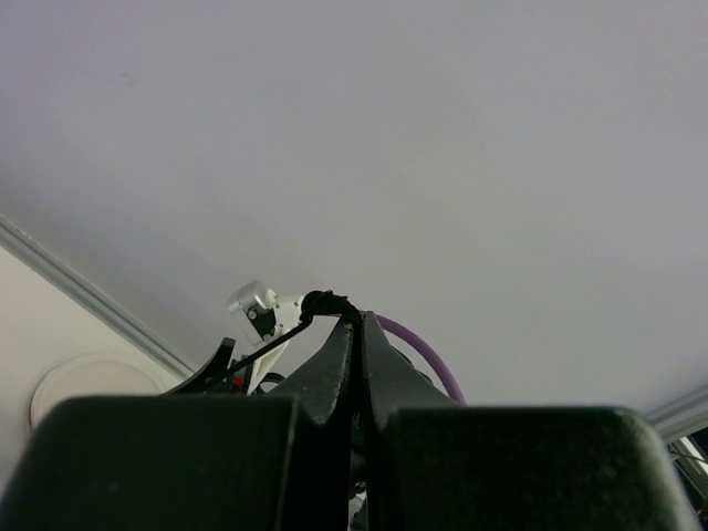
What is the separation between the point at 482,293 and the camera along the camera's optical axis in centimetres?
57.0

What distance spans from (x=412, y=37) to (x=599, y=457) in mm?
495

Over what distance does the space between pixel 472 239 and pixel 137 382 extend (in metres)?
0.482

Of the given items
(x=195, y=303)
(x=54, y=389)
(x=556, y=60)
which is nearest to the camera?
(x=556, y=60)

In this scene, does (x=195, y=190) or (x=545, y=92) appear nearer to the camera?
(x=545, y=92)

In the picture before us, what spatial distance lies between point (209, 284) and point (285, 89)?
0.987 ft

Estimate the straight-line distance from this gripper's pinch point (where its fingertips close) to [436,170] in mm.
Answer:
395

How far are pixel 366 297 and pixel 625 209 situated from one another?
0.333 metres

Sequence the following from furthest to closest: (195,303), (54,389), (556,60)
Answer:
(195,303) → (54,389) → (556,60)

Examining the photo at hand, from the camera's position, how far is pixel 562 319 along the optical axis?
56.9cm

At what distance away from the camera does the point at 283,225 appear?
1.879 ft

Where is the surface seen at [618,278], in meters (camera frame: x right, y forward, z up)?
(0.320, 0.532, -0.014)

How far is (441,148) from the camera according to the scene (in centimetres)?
49.8

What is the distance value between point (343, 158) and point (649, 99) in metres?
0.332

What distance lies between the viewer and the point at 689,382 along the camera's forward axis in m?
0.582

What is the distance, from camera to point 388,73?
0.472m

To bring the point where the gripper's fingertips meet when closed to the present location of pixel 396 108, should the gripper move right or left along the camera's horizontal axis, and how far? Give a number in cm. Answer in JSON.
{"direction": "right", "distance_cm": 4.3}

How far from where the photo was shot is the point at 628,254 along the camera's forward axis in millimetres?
518

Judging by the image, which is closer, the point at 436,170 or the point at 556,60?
the point at 556,60

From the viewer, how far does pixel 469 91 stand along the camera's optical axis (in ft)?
1.533

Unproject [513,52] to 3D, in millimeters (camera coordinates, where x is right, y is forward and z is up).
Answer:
(159, 444, 221)

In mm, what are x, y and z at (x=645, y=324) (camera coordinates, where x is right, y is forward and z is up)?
(368, 554, -75)

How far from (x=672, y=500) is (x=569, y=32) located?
0.507 meters

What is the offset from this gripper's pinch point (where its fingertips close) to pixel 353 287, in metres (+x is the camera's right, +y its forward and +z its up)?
(-0.008, 0.448, -0.009)

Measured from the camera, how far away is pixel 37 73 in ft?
1.759

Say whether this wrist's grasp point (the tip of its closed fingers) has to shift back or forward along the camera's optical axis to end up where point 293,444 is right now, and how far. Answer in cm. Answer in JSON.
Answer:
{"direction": "back", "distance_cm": 11.2}
